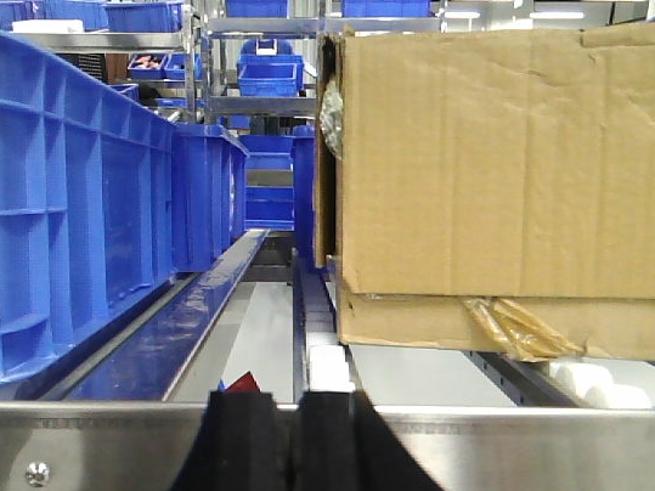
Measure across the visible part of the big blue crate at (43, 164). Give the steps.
Actual size ~ 15.7 cm
Edges: (43, 50), (43, 370)
Apparent size = 370 - 50 = 320 px
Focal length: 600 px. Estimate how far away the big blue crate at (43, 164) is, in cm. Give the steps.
Depth = focal length * actual size / apparent size = 600 * 15.7 / 320 = 29.4 cm
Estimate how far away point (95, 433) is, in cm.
24.0
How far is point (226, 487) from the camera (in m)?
0.084
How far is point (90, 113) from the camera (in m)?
0.374
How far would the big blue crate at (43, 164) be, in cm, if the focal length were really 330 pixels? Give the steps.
Depth = focal length * actual size / apparent size = 330 * 15.7 / 320 = 16.2 cm
